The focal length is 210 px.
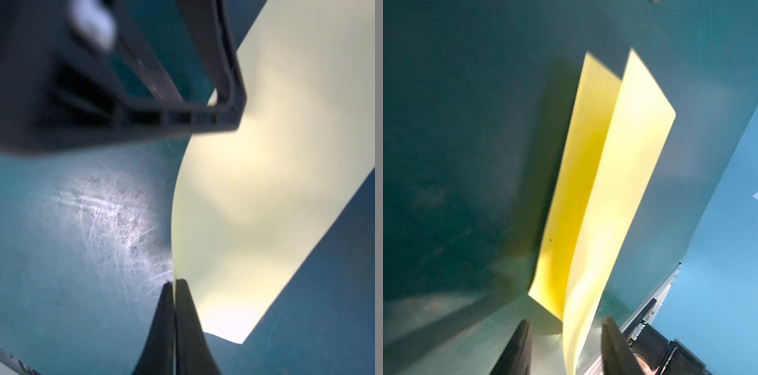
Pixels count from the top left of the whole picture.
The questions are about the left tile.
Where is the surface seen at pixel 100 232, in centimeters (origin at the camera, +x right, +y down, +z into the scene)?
(-6.0, 2.8, 14.0)

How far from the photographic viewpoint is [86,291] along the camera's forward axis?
147 millimetres

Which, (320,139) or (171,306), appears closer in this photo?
(171,306)

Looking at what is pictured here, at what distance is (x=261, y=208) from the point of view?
0.138 m

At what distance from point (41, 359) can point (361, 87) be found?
269 mm

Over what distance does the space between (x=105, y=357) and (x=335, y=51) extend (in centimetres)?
23.4

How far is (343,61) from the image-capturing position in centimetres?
11.7

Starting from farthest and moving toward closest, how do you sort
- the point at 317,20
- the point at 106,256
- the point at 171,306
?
1. the point at 106,256
2. the point at 317,20
3. the point at 171,306

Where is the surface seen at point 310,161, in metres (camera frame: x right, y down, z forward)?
(0.072, -0.015, 0.130)

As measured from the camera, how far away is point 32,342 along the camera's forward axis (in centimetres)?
15.3

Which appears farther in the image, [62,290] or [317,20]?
[62,290]

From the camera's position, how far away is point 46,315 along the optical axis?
0.150 meters

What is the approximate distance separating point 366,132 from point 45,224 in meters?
0.206

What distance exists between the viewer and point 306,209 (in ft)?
0.451

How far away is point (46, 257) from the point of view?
142 mm

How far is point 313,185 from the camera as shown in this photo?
0.134m

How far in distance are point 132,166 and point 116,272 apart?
7.0 centimetres
